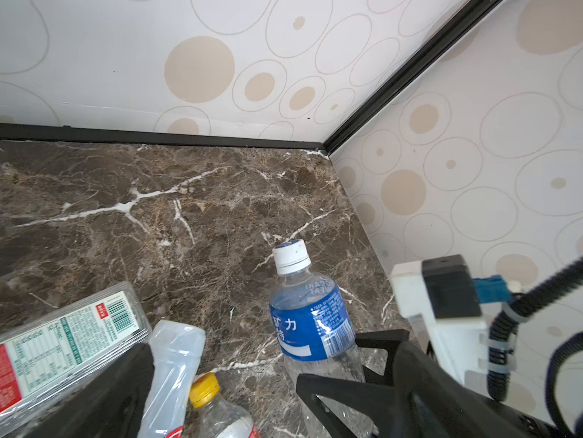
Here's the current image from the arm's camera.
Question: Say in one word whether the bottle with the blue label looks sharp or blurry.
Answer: Sharp

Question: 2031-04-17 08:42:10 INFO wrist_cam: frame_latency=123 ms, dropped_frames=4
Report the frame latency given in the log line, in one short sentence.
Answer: The frame latency is 123 ms.

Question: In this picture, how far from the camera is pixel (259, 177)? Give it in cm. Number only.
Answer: 47.7

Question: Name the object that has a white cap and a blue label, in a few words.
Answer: A clear plastic bottle

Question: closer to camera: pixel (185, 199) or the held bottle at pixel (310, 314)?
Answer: held bottle at pixel (310, 314)

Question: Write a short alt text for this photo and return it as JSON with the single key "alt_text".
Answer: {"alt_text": "Clear plastic bottles and a labelled clear package on a brown marbled surface, with a black gripper around one bottle"}

